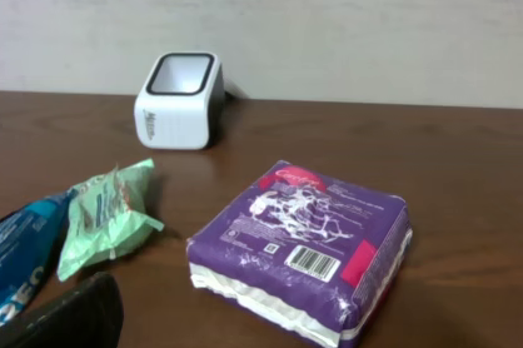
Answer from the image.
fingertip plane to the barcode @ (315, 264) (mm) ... 129
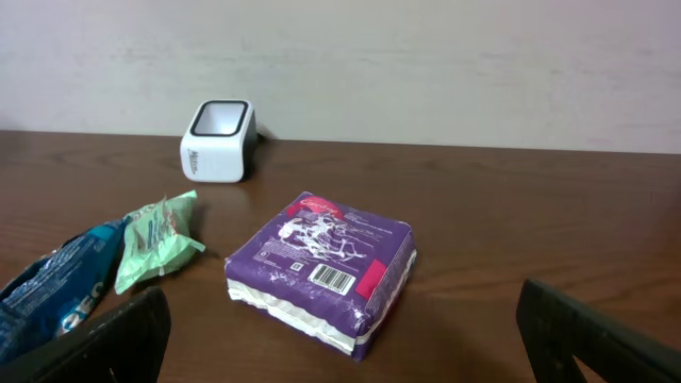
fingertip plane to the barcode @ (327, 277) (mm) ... 132
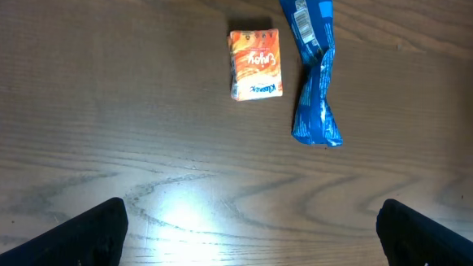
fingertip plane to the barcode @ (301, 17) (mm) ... 242
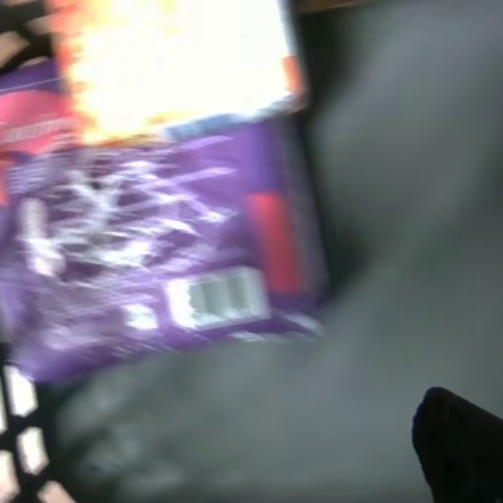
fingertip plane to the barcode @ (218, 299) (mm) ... 76
